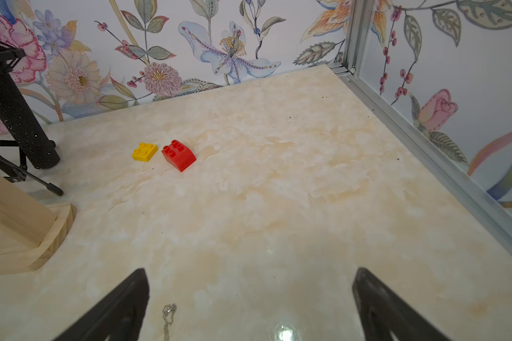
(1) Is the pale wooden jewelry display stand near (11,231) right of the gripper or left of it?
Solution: left
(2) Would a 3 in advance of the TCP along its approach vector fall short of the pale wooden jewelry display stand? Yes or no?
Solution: Yes
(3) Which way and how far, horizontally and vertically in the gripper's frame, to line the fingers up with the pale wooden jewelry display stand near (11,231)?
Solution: 11.0 in left, then 3.5 in down
